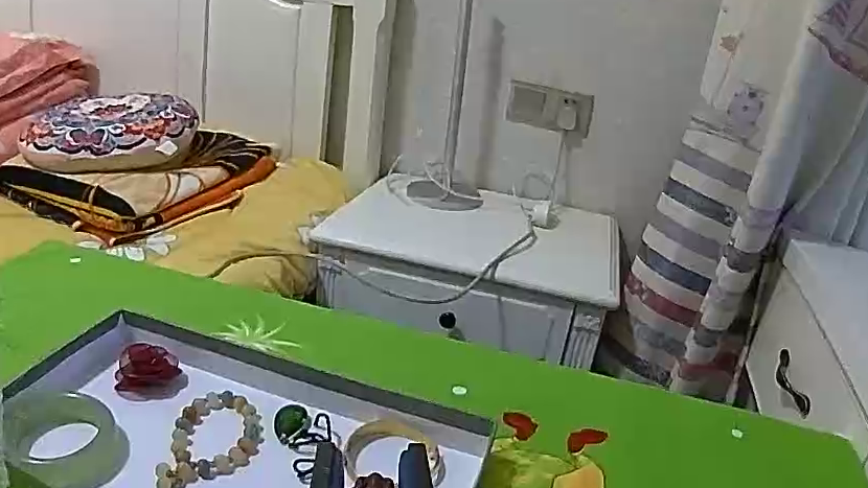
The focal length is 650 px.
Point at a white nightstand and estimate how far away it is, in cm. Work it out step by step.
Position in the image: (547, 299)
Opposite edges: (312, 234), (619, 297)
Apparent span = sqrt((619 - 312)^2 + (297 - 234)^2) = 313 px
True span ≈ 51.7 cm
Depth = focal length * true span / apparent span = 650 * 51.7 / 313 = 107.4 cm
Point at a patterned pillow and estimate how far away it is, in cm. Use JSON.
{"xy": [122, 129], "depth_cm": 111.0}
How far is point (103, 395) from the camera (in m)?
0.42
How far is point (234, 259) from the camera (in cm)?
101.4
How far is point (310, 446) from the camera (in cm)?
39.3
